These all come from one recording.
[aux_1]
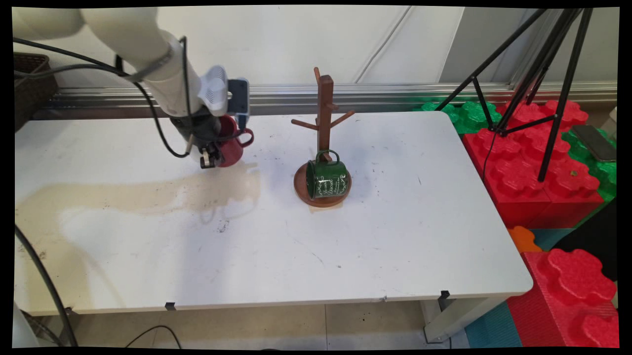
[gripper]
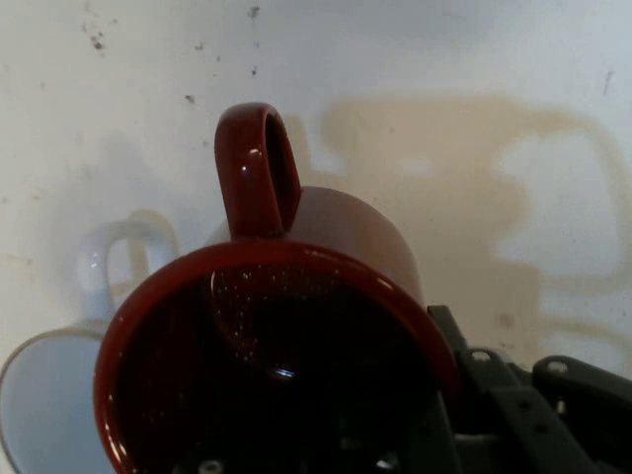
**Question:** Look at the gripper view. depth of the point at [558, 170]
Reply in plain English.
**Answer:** That's 289 millimetres.

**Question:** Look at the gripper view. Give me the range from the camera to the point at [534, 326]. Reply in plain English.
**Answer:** Looks like 310 millimetres.

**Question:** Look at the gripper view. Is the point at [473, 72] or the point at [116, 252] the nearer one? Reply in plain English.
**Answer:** the point at [473, 72]

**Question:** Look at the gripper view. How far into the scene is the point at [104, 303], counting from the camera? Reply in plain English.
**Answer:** 376 millimetres or so.

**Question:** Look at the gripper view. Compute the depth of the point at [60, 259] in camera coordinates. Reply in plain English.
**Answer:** About 379 millimetres.

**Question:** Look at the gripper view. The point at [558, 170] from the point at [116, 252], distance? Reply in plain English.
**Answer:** 255 millimetres

